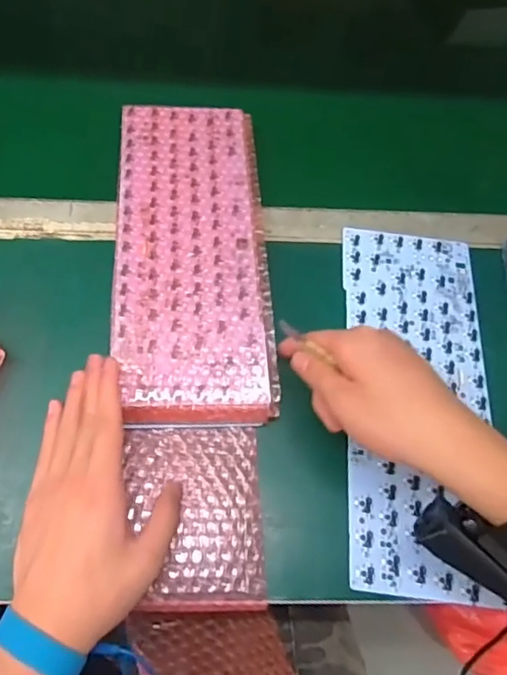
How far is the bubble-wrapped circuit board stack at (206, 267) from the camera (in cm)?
50.3
